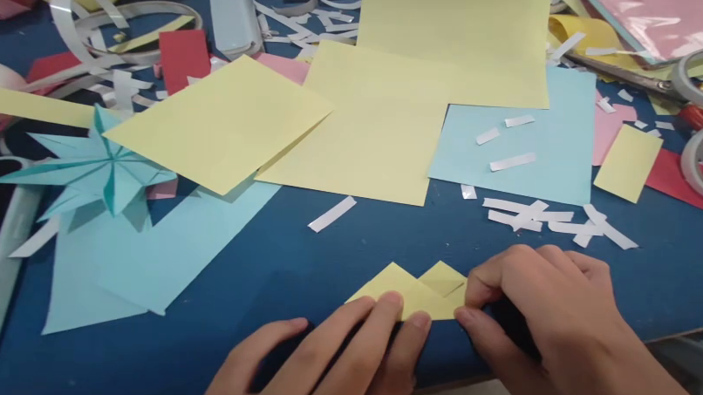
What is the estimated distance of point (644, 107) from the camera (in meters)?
0.164

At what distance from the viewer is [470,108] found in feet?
0.606

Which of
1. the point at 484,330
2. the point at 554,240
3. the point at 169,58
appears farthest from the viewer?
the point at 169,58

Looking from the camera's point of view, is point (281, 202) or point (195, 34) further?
point (195, 34)

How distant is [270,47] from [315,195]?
0.172 m

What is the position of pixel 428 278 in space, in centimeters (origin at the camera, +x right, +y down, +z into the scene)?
(4.3, 5.9, 14.8)

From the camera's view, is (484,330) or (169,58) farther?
(169,58)

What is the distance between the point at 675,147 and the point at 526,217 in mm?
137

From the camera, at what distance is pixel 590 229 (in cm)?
14.3

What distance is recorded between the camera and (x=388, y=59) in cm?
20.1

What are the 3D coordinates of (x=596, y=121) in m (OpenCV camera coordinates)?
(0.178, -0.073, 0.165)

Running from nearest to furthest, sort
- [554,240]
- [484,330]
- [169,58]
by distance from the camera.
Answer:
[484,330] < [554,240] < [169,58]

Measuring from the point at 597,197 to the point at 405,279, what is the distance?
0.140 meters

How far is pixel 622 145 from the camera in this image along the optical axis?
155 mm

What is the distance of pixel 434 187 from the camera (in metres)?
0.168

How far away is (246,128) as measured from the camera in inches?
7.42

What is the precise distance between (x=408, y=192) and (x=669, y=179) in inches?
7.00

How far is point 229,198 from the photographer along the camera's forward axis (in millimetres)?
185

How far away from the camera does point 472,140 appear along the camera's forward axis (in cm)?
17.5

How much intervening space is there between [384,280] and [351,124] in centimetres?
13.4

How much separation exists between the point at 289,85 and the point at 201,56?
7.9 centimetres

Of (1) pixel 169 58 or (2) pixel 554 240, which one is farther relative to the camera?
(1) pixel 169 58

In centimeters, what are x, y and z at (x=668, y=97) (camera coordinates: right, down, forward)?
(23.5, -9.8, 15.5)
